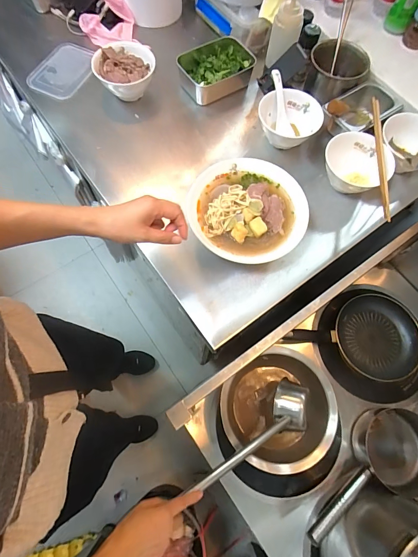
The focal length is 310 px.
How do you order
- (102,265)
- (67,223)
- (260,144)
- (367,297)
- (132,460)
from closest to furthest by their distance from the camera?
(67,223), (260,144), (367,297), (132,460), (102,265)

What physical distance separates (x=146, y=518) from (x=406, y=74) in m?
1.167

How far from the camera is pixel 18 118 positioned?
1143 mm

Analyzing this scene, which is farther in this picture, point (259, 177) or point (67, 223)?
point (259, 177)

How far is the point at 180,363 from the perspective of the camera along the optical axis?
48.42 inches

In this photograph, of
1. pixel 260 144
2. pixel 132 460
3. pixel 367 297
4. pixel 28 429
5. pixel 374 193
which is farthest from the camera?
pixel 132 460

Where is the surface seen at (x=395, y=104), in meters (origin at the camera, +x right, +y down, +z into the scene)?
(0.450, -0.419, 0.756)

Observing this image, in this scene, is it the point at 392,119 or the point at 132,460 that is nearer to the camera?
the point at 392,119

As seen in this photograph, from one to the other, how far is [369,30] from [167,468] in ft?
5.058

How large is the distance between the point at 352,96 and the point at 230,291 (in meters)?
0.592

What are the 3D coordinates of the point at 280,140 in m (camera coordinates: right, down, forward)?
(0.162, -0.312, 0.710)

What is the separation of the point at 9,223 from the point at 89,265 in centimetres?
112.1

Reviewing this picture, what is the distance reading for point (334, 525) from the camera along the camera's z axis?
25.95 inches

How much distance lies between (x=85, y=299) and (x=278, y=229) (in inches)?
42.57

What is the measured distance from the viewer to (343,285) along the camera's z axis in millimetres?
735

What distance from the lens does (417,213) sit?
89.7 cm

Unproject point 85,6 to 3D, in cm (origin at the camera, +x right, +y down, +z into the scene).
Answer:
(-35.7, -78.8, 90.6)

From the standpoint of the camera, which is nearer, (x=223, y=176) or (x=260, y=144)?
(x=223, y=176)

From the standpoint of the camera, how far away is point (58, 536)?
106.5 centimetres

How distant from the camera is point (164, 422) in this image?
1.218 meters

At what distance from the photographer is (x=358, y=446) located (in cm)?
83.0

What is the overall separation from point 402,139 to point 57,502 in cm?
97.5

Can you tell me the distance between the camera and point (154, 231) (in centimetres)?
42.8
